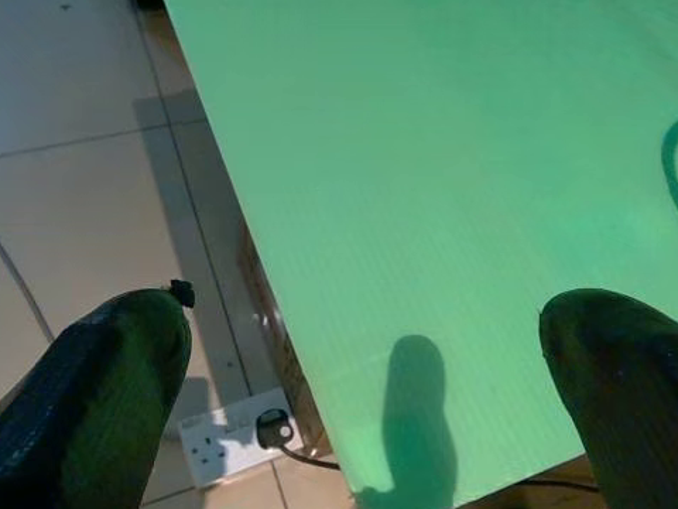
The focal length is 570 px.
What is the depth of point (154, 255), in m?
0.810
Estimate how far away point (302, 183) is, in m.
0.207
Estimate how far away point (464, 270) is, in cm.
19.6
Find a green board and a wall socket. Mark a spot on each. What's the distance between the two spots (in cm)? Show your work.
Green board: at (445, 101), depth ≈ 23.8 cm
Wall socket: at (219, 440), depth ≈ 70.9 cm
Offset in the image plane ≈ 34.0 cm
Depth offset = 70.9 − 23.8 = 47.1 cm
Straight-line distance = √(offset in the image plane² + depth offset²) = √(34.0² + 47.1²) = 58.1 cm
